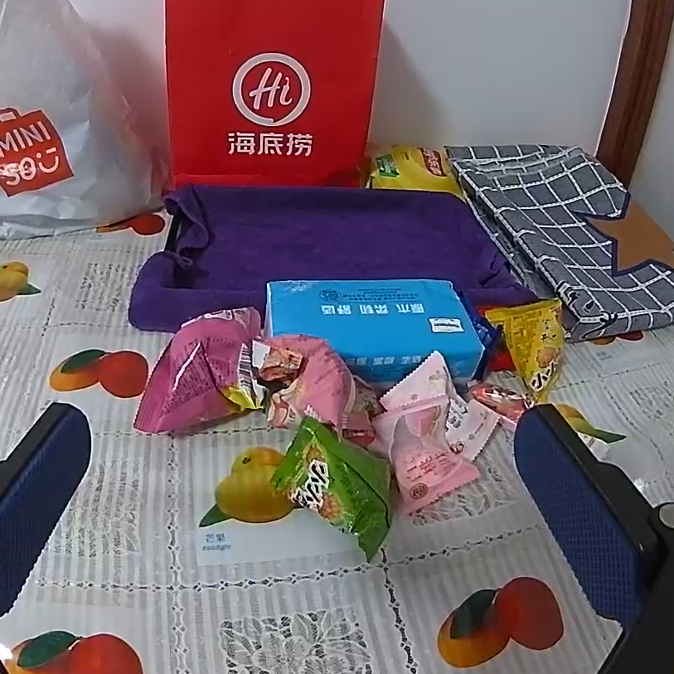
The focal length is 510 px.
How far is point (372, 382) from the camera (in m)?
0.36
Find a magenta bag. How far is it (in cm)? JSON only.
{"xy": [196, 378], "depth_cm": 32.5}
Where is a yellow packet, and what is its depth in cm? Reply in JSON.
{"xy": [532, 350], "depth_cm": 37.9}
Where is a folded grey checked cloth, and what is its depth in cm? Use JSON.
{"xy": [570, 225], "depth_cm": 58.9}
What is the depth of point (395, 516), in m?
0.29
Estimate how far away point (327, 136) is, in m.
0.57
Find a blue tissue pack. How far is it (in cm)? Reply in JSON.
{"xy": [366, 321], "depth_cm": 36.8}
